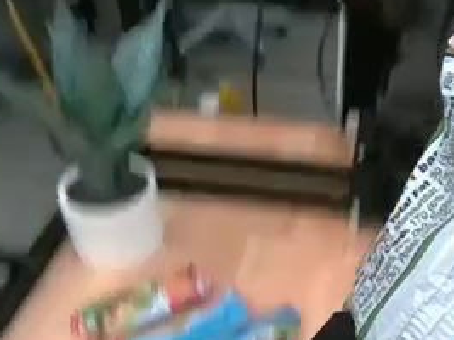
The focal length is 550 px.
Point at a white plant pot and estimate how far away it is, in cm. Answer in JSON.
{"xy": [114, 230], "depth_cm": 53.6}
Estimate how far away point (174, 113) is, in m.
0.79
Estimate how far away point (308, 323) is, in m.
0.53
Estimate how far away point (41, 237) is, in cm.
56.9
